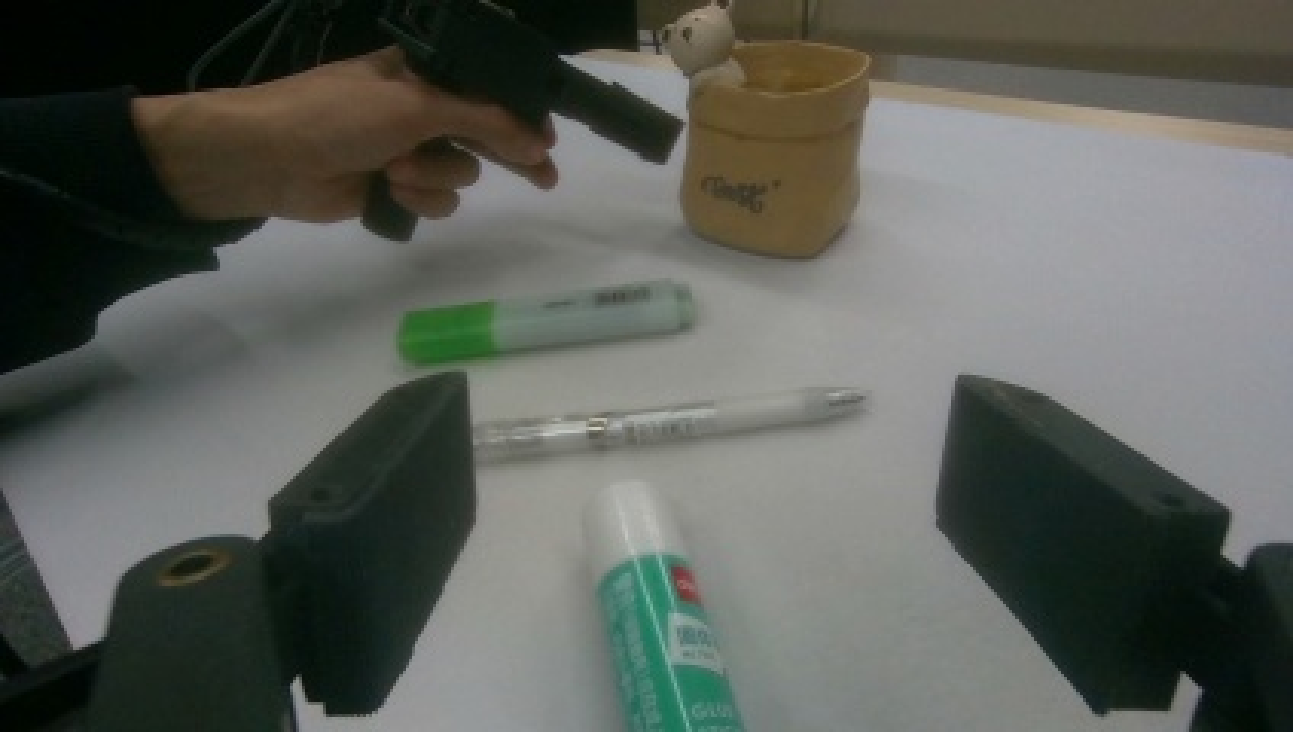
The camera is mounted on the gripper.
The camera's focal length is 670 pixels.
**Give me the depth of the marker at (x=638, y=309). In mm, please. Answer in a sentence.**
The depth of the marker at (x=638, y=309) is 270 mm.

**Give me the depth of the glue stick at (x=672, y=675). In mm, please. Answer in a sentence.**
The depth of the glue stick at (x=672, y=675) is 139 mm.

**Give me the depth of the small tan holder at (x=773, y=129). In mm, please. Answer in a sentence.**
The depth of the small tan holder at (x=773, y=129) is 274 mm.

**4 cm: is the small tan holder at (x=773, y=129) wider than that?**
Yes.

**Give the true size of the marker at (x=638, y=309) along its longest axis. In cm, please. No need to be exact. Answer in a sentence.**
Measured along its longest side, the marker at (x=638, y=309) is about 12 cm.

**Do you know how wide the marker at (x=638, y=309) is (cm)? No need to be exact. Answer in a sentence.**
The physical width of the marker at (x=638, y=309) comes out to 2 cm.

